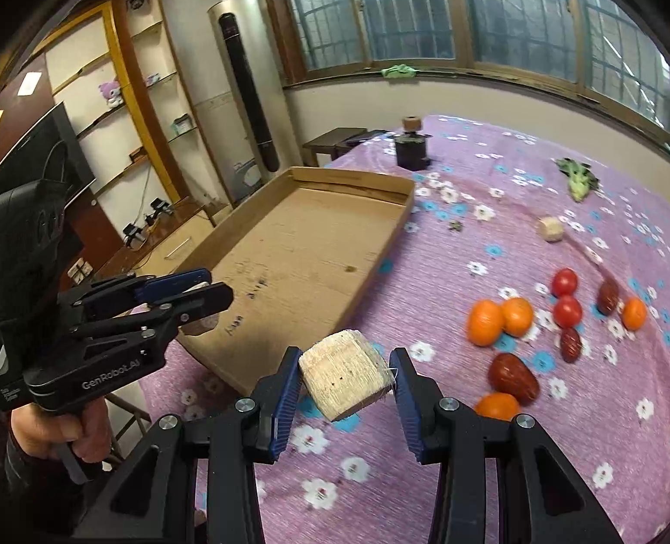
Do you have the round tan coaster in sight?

nope

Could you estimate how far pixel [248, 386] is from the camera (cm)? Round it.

Close to 20 cm.

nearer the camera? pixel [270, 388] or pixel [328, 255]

Pixel [270, 388] is nearer the lens.

